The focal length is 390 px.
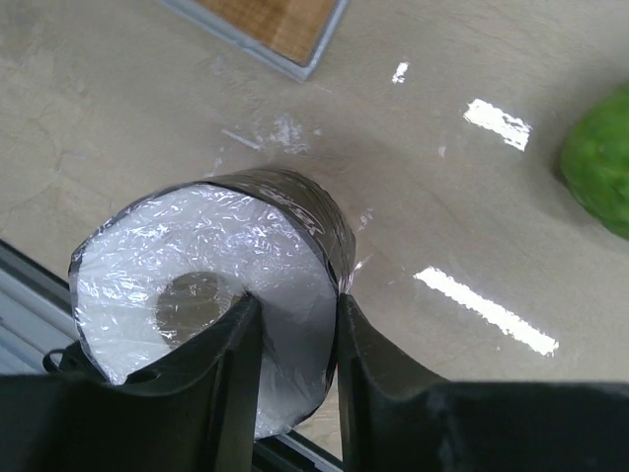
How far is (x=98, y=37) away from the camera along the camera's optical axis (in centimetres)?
23.7

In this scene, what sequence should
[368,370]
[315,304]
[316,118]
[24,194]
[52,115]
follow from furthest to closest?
[24,194], [52,115], [316,118], [315,304], [368,370]

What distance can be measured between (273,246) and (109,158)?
186 millimetres

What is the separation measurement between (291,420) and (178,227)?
78 millimetres

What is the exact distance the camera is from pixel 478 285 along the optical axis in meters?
0.214

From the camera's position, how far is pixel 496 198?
20.1cm

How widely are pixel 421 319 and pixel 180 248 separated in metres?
0.152

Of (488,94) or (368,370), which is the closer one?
(368,370)

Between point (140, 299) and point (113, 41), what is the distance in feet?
0.600

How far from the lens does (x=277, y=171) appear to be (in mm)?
215

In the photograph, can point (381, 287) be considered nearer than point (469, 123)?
No

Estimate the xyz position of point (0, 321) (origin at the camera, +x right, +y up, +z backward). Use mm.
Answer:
(-251, -68, -308)

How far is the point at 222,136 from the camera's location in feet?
0.760

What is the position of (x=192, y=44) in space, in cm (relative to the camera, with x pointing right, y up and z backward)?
(-7.1, 11.1, -22.4)

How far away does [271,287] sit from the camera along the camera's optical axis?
0.420ft

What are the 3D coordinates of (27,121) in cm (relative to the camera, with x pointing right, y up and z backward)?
(-19.7, 7.8, -26.5)

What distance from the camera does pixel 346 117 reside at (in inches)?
8.32

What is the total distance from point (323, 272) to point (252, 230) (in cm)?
2.7

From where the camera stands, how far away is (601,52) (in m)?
0.176

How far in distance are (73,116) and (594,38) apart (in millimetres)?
300

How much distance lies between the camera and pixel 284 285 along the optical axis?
0.127 m

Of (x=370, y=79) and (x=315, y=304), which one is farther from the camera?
(x=370, y=79)

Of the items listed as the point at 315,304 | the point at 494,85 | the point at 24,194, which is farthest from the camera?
the point at 24,194
